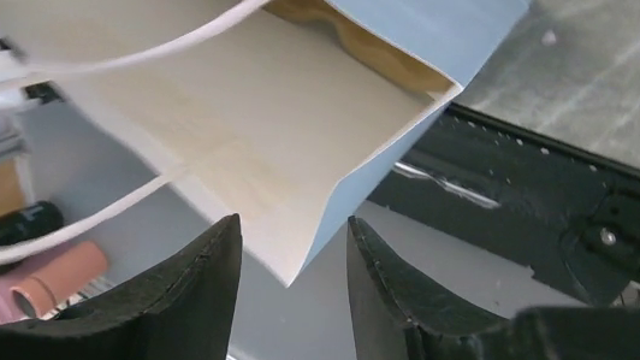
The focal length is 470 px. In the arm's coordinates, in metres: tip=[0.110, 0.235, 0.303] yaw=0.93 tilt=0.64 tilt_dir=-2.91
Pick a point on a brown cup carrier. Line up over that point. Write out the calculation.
Brown cup carrier: at (378, 58)
Spot straight below the gripper: (487, 45)
Offset right in the image: about -0.072 m
Offset up in the image: about -0.007 m
Image right, in the arm's axes = (cos(yaw), sin(yaw)) = (cos(0.93), sin(0.93)) = (0.598, 0.802)
Image up, in the arm's axes = (-sin(yaw), cos(yaw)) = (-0.802, 0.598)
Move = offset right * image right + offset up * image up = -0.072 * (0.598, 0.802) + (-0.007) * (-0.802, 0.598) = (-0.037, -0.062) m
Target = tip + move = (0.110, 0.235) + (-0.037, -0.062) = (0.073, 0.173) m
Distance to move = sqrt((-0.037)^2 + (-0.062)^2) = 0.072 m
Lined up before moving (within 0.02 m)? 0.072 >= 0.02, so no
